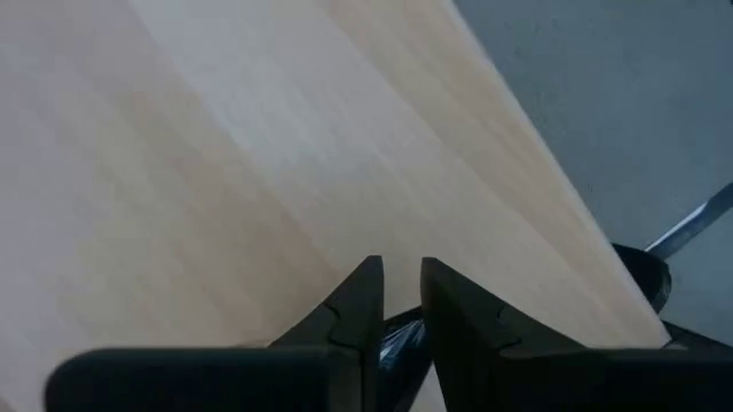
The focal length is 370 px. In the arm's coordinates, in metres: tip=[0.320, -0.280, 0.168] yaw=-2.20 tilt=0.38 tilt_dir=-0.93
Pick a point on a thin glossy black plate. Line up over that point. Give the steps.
Thin glossy black plate: at (394, 332)
Where the gripper would land: (389, 260)
Error right in the picture ≈ 0.001 m
Error up in the picture ≈ -0.023 m
Picture right, in the arm's axes = (cos(yaw), sin(yaw)) = (cos(-2.20), sin(-2.20)) = (-0.589, -0.808)
Picture up, in the arm's axes = (-sin(yaw), cos(yaw)) = (0.808, -0.589)
Move = error right · picture right + error up · picture up = 0.001 · (-0.589, -0.808) + (-0.023) · (0.808, -0.589) = (-0.019, 0.013) m
New position = tip + move = (0.320, -0.280) + (-0.019, 0.013) = (0.301, -0.267) m
Length of the move = √((-0.019)² + 0.013²) = 0.023 m
Lined up already (within 0.02 m)? 0.023 ≥ 0.02, so no
